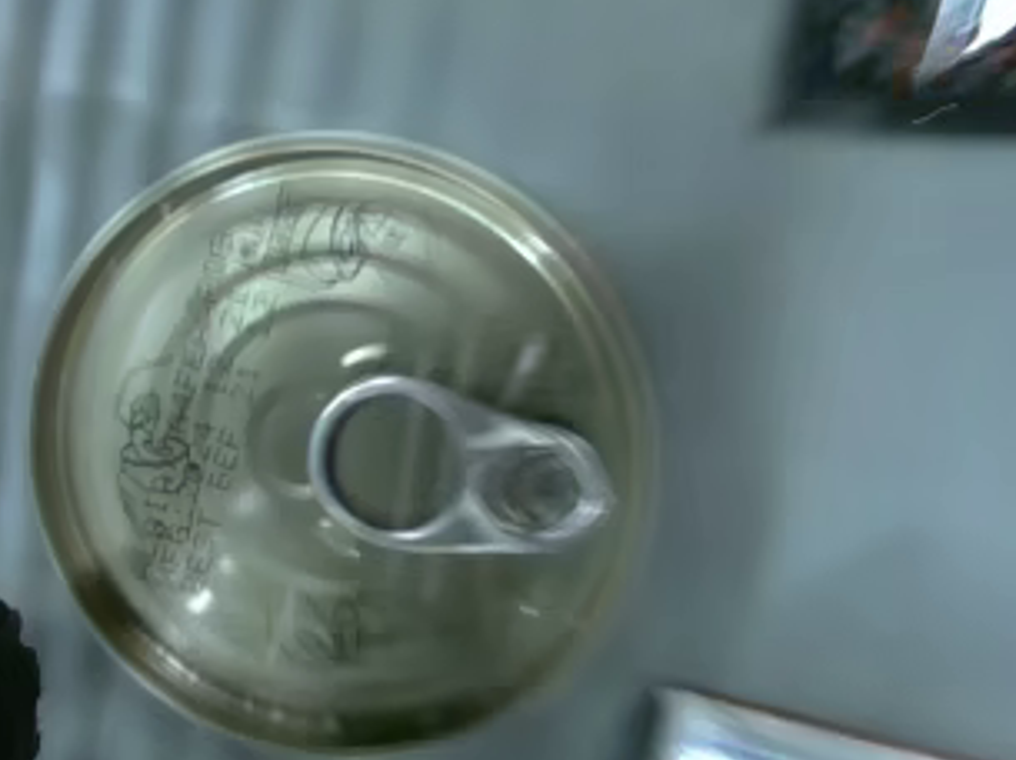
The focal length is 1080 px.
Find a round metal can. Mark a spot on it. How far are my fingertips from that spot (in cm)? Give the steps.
Where the fingertips would meet: at (564, 658), depth ≈ 9.5 cm
Round metal can: at (324, 261), depth ≈ 16.3 cm
Forward = object depth - fingertip depth = 16.3 - 9.5 = 6.8 cm
Right of the fingertips ≈ -3.7 cm
Down from the fingertips ≈ -3.6 cm
Total distance = √(forward² + right² + down²) = √(6.8² + (-3.7)² + (-3.6)²) = 8.5 cm
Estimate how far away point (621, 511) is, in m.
0.165
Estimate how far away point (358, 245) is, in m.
0.163
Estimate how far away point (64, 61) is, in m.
0.163
